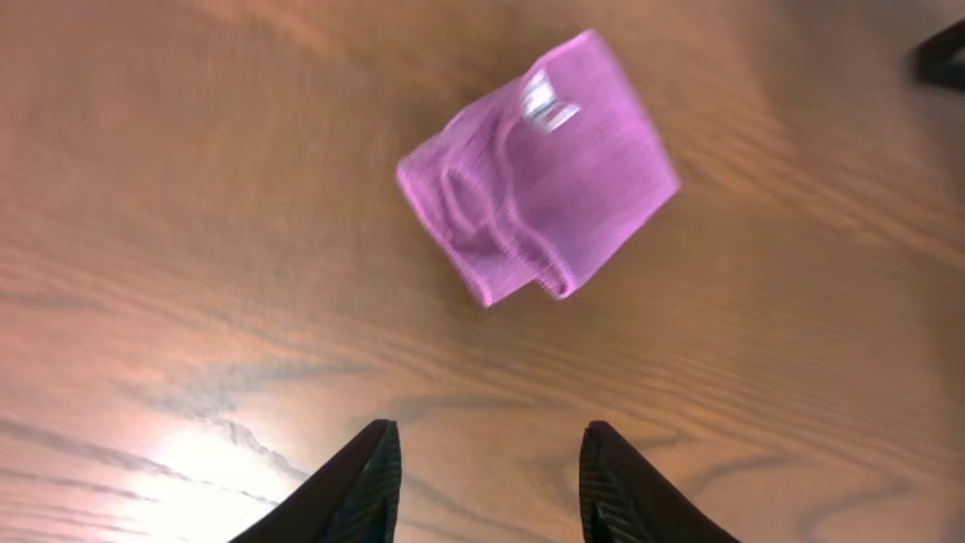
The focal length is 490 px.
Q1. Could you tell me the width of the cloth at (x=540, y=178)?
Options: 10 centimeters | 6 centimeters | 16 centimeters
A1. 16 centimeters

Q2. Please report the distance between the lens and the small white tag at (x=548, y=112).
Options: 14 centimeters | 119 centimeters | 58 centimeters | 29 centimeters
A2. 29 centimeters

